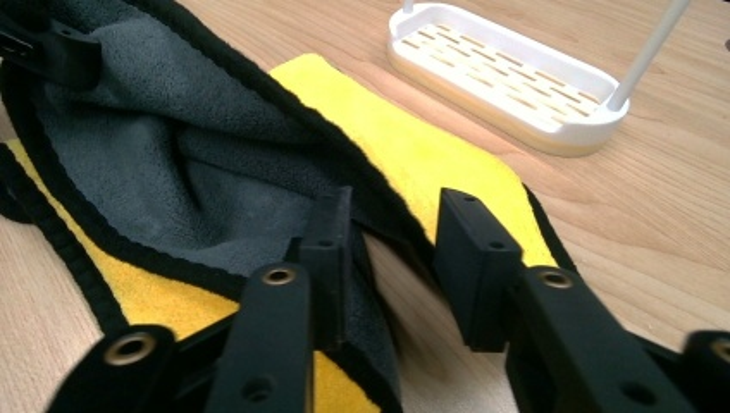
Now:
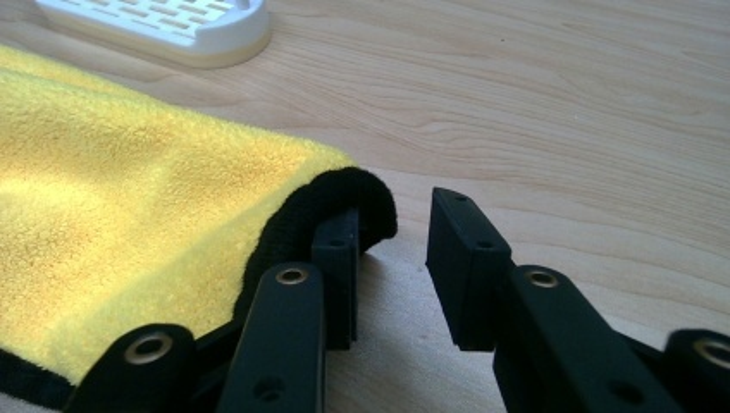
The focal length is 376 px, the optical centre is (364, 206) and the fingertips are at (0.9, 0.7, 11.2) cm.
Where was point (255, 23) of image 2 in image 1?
[616, 125]
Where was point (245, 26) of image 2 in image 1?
[609, 127]
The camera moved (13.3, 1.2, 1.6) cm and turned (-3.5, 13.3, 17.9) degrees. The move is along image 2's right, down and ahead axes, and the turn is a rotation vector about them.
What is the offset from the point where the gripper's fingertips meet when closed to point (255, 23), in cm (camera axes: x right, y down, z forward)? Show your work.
Match in image 1: (616, 125)
Lens distortion: small
Corrected for the turn = (616, 125) rotated by (3.5, -13.3, -17.9) degrees = (474, 56)
Parallax in x = 474 - 255 = 219 px
Pixels from centre = 474 - 364 = 110 px
Depth = (focal length × move right - pixels from centre × move ahead) / parallax = (376 × 13.3 - 110 × 1.6) / 219 = (5000.8 - 176) / 219 = 4824.8 / 219 = 22.0 cm
Right of the camera = (x - centre x) × depth / focal length = (255 - 364) × 22.0 / 376 = -6.4 cm
Down from the camera = (y - centre y) × depth / focal length = (23 - 206) × 22.0 / 376 = -10.7 cm
From the fingertips = (right, down, depth) - fingertips = (-6.4, -10.7, 22.0) - (0.9, 0.7, 11.2) = (-7.3, -11.4, 10.8) cm
Between the fingers? no
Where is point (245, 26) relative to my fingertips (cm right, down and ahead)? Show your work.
Match in image 1: (609, 127)
Lens distortion: small
Corrected for the turn = (609, 127) rotated by (3.5, -13.3, -17.9) degrees = (469, 59)
Parallax in x = 469 - 245 = 224 px
Pixels from centre = 469 - 364 = 105 px
Depth = (focal length × move right - pixels from centre × move ahead) / parallax = (376 × 13.3 - 105 × 1.6) / 224 = (5000.8 - 168) / 224 = 4832.8 / 224 = 21.6 cm
Right of the camera = (x - centre x) × depth / focal length = (245 - 364) × 21.6 / 376 = -6.8 cm
Down from the camera = (y - centre y) × depth / focal length = (26 - 206) × 21.6 / 376 = -10.3 cm
From the fingertips = (right, down, depth) - fingertips = (-6.8, -10.3, 21.6) - (0.9, 0.7, 11.2) = (-7.7, -11.0, 10.4) cm
Between the fingers? no
